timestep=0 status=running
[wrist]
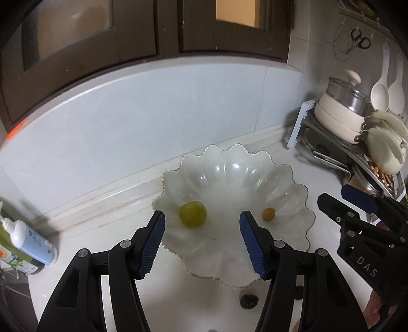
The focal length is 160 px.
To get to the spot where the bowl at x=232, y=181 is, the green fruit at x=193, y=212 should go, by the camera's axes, 8 cm to the right, 5 cm up and 9 cm forward.
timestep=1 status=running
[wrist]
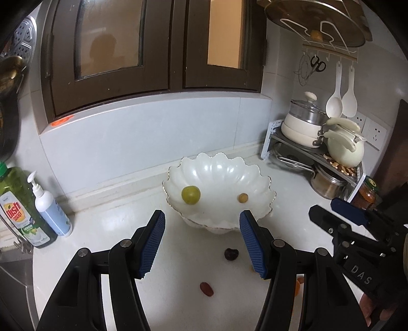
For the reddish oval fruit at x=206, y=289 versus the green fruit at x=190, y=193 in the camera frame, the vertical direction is down.
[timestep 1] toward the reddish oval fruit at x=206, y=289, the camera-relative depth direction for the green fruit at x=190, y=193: closer
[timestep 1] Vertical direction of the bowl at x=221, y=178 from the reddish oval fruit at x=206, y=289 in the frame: up
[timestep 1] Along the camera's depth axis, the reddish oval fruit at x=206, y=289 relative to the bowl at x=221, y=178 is closer.
